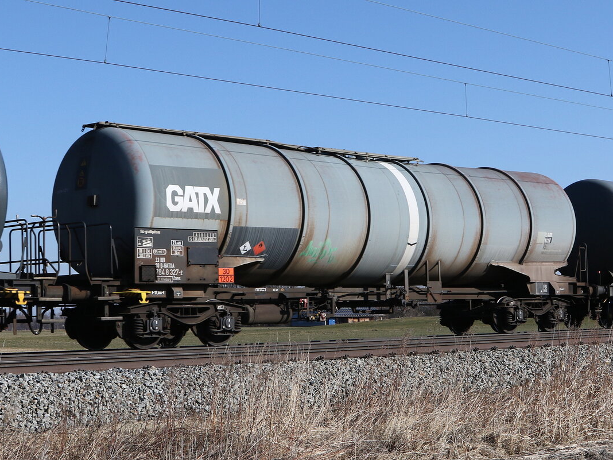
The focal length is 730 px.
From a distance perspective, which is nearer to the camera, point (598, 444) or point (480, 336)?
point (598, 444)

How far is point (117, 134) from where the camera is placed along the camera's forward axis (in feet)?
43.8

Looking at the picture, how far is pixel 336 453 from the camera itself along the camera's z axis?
6.74 m

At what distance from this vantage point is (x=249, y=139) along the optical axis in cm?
1505

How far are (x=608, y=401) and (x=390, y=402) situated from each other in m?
2.70

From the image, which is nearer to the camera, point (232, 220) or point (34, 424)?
point (34, 424)

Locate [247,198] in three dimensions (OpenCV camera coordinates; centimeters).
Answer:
(-110, -59, 1366)

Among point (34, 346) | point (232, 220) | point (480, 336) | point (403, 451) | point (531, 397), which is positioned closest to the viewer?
point (403, 451)

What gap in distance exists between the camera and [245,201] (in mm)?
13623

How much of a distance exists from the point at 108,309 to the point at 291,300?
12.2 ft

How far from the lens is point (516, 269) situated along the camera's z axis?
1774 centimetres

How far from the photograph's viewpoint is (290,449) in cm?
663

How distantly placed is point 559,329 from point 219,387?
1327 centimetres

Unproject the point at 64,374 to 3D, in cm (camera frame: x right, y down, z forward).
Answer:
(-305, 182, 923)

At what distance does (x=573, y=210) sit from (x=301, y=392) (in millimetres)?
12199

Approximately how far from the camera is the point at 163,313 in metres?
13.2

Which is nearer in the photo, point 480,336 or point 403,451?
point 403,451

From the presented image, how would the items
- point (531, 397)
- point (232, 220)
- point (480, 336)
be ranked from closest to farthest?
point (531, 397) → point (232, 220) → point (480, 336)

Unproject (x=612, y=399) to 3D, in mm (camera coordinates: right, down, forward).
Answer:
(3634, 2013, 8663)

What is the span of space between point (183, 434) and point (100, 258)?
7345 millimetres

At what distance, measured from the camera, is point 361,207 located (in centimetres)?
1514

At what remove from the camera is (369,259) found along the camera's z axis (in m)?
15.4

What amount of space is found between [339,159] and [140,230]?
5.17 meters
